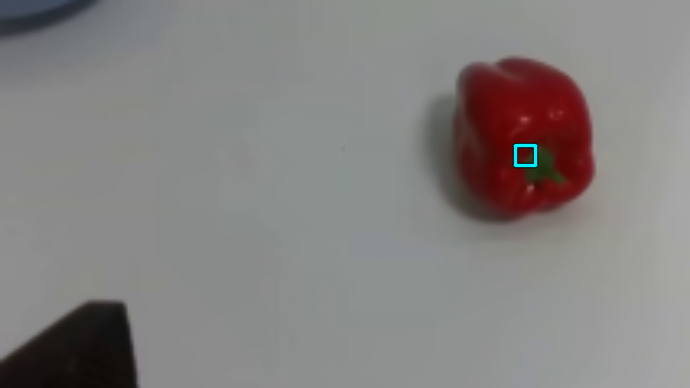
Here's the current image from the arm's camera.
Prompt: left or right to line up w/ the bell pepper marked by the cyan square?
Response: Should be right.

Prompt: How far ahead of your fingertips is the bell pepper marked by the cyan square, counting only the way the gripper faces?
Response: I'd say 29.4 cm.

